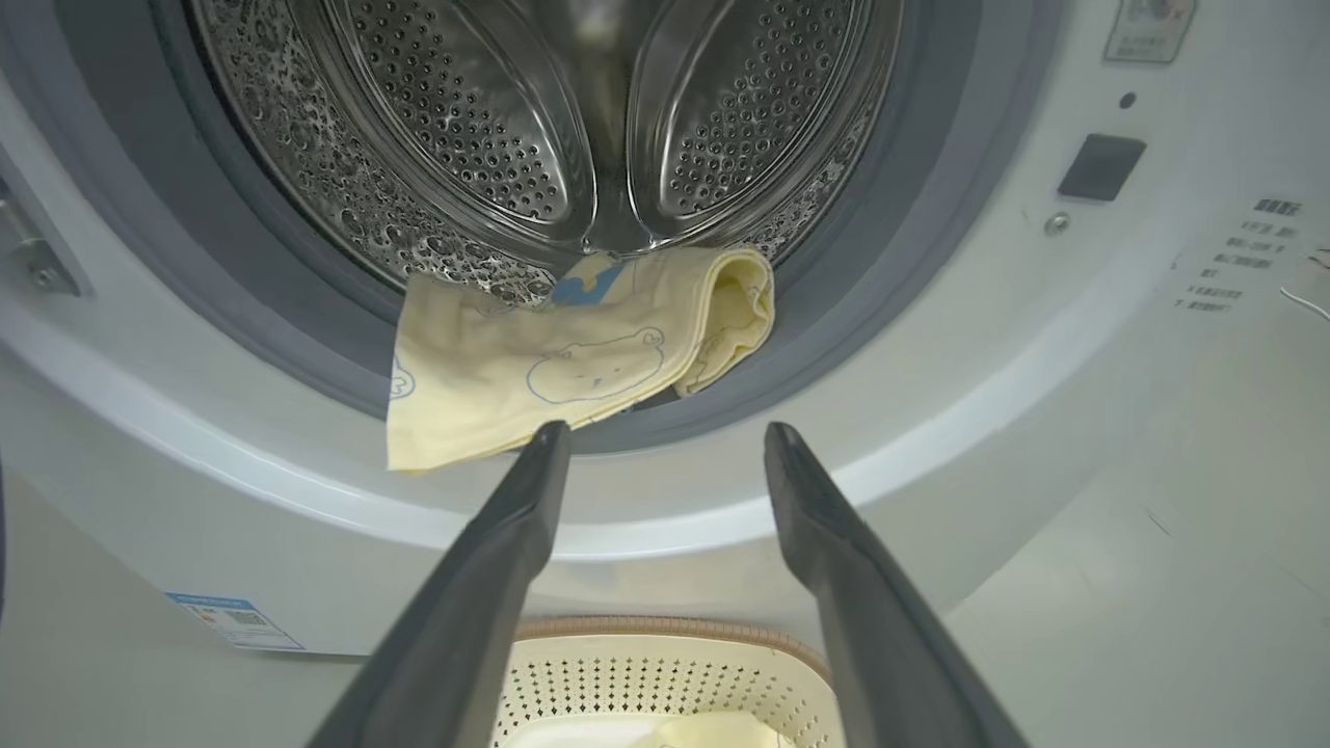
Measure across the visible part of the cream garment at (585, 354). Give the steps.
Real size ~ 17.6 cm
Endpoints: (393, 375), (766, 336)
Size in pixels = sqrt((766 - 393)**2 + (375 - 336)**2) = 375 px
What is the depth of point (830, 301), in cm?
21.6
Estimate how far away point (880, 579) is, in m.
0.07
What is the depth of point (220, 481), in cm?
25.7
